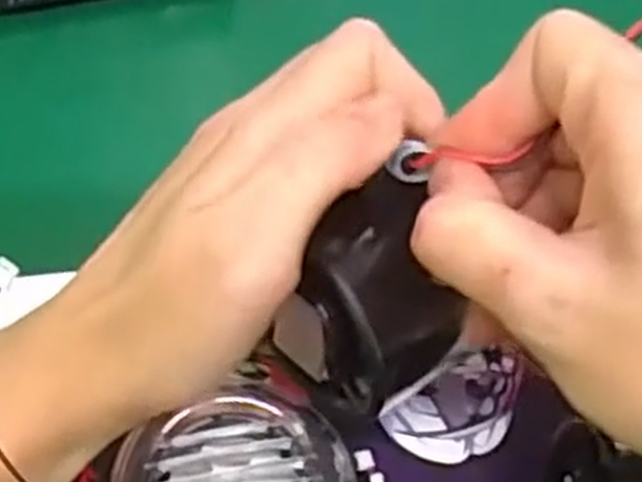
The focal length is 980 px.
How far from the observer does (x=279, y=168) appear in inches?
8.01

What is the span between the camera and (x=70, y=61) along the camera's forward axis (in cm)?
42.8

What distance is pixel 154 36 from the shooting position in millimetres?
426

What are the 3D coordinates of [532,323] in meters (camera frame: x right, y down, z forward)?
(0.041, 0.017, 0.200)

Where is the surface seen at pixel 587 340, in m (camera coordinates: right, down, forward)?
(0.050, 0.019, 0.195)

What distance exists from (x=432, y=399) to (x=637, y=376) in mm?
110

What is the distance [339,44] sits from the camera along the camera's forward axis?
0.771ft

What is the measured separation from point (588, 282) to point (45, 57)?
30.0 cm

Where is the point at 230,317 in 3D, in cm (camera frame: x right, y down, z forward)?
(-1.9, 1.6, 20.3)

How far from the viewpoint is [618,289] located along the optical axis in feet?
0.627

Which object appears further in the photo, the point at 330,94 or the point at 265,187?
the point at 330,94

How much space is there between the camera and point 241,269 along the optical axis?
0.200 m

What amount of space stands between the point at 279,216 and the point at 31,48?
260 millimetres

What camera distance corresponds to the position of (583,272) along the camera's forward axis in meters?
0.194

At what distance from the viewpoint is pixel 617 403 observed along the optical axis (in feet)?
0.638

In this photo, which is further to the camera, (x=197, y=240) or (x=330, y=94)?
(x=330, y=94)

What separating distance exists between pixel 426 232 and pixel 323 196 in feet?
0.075

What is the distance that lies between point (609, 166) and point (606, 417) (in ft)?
0.161

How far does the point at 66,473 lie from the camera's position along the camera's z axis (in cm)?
22.1
